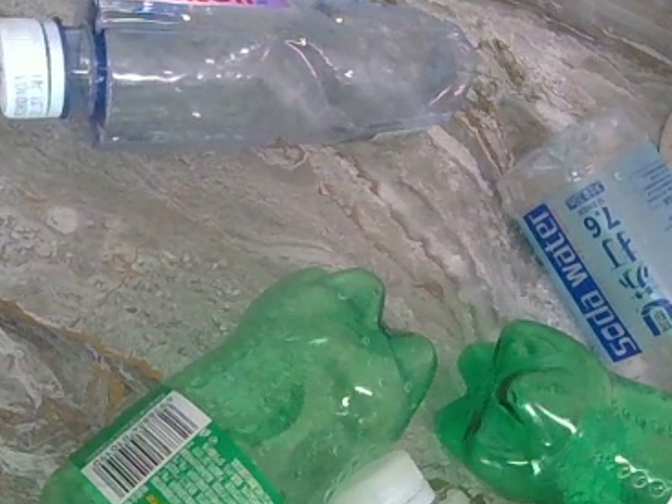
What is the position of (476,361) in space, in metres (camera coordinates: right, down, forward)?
(0.052, 0.041, 0.268)

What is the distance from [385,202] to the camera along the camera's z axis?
0.312 meters

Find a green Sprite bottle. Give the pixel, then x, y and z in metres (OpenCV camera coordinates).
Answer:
(216,493), at (-0.029, 0.059, 0.175)

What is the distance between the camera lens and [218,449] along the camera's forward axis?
7.05 inches

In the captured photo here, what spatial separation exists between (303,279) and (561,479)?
0.360 ft

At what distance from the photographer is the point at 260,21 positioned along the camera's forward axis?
0.823 ft

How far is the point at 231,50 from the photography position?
0.240m

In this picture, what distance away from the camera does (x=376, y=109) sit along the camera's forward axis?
0.279 metres

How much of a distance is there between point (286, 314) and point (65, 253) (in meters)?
0.087

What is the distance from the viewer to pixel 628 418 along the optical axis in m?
0.244

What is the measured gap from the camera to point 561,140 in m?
0.310

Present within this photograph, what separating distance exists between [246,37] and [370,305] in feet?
0.339

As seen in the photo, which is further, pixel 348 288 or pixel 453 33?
pixel 453 33

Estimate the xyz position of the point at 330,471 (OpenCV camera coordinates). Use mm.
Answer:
(-2, 61, 198)

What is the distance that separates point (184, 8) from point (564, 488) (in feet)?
0.672

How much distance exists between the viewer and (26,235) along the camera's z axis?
23.9cm

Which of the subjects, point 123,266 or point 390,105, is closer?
point 123,266

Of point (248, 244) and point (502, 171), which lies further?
point (502, 171)
